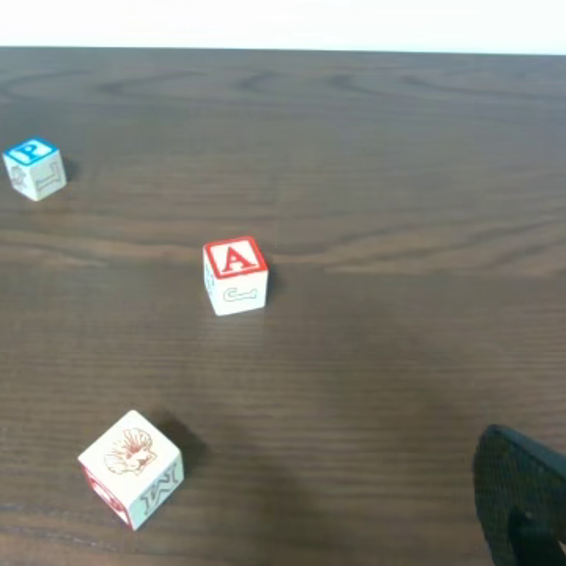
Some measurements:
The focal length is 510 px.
If motion from the cube located at x=235, y=269's position to the block located at x=134, y=470's position continued one more equal step, would it end up to the left or right of the block located at x=134, y=470?
=> left
If x runs from the photo's left edge rightward, is the cube located at x=235, y=269's x minus the block located at x=134, y=470's x positive?
=> yes
